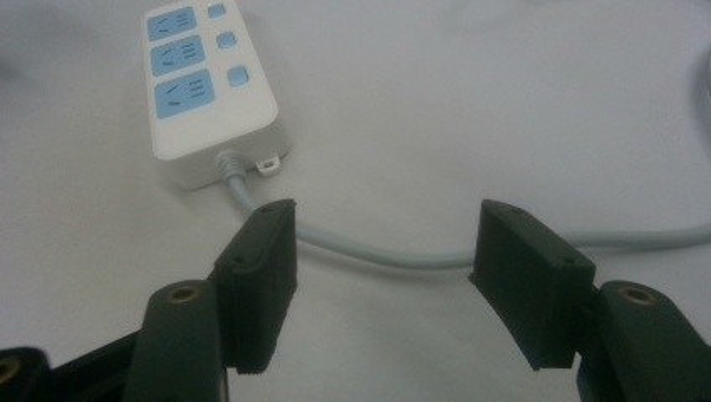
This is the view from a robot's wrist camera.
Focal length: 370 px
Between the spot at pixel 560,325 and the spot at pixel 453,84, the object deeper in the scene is the spot at pixel 453,84.
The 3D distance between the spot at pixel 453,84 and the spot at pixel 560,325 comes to 19.7 cm.
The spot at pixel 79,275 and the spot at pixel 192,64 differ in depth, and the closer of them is the spot at pixel 79,275.
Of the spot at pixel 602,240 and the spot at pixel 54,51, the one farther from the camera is the spot at pixel 54,51.
